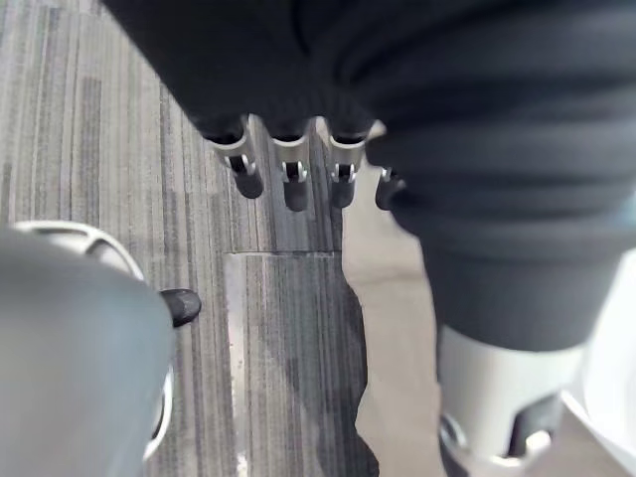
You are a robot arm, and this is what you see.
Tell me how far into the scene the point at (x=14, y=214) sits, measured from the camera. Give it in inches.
Roughly 17.6 inches.
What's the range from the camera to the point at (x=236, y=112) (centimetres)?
The camera is 8.4 centimetres from the point at (x=236, y=112).
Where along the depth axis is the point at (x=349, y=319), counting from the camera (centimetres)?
Roughly 66.8 centimetres from the viewpoint.
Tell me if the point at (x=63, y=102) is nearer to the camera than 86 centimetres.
Yes.
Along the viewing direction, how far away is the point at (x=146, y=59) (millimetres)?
The depth is 64 millimetres.
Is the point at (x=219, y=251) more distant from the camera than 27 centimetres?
Yes.
